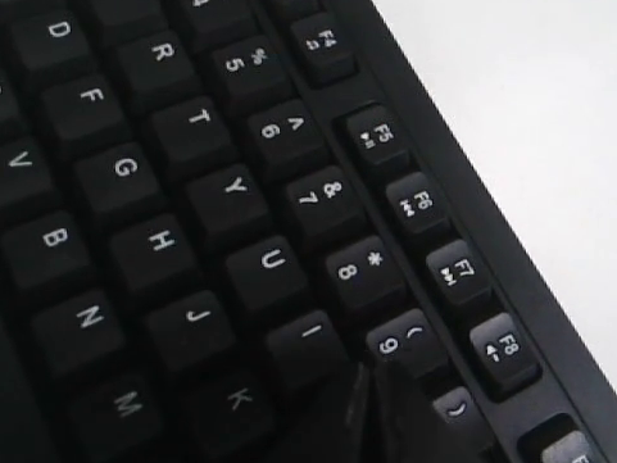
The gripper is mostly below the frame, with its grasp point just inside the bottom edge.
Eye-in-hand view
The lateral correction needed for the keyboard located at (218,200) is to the left.
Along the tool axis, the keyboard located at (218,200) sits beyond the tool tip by 3.4 centimeters.
